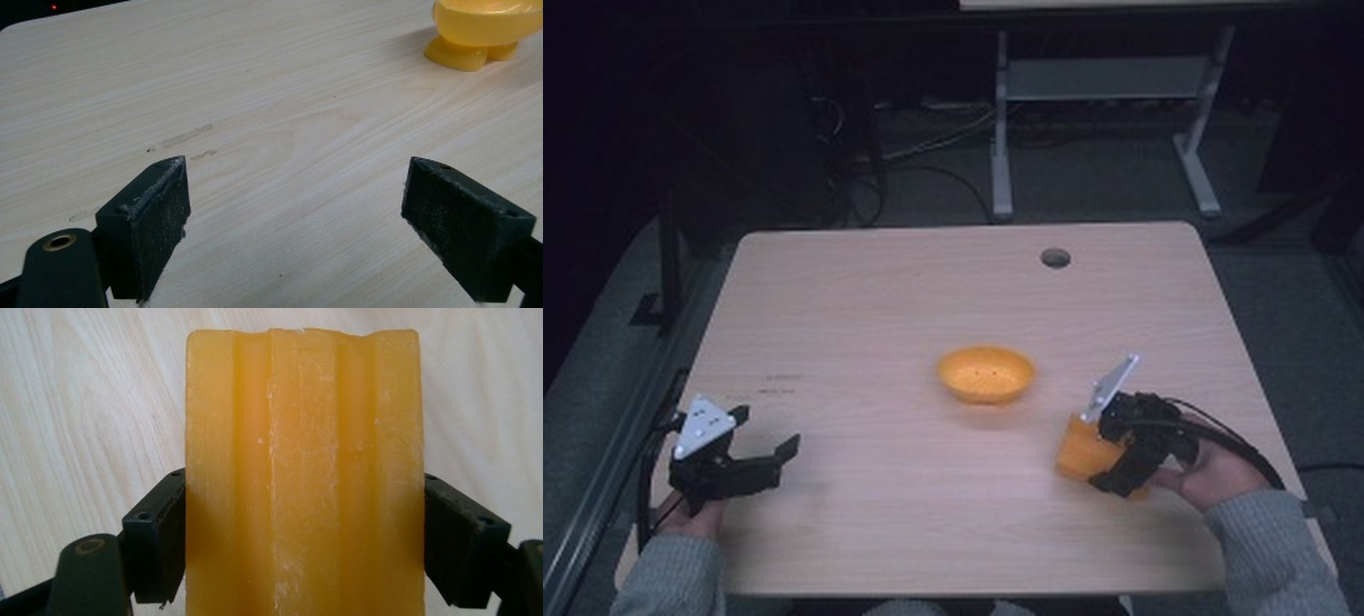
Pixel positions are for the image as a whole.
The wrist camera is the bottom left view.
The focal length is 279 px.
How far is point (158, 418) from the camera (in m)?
0.135
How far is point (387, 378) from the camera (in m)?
0.080
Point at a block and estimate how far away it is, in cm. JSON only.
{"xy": [304, 476], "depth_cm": 7.8}
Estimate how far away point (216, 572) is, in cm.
7.8
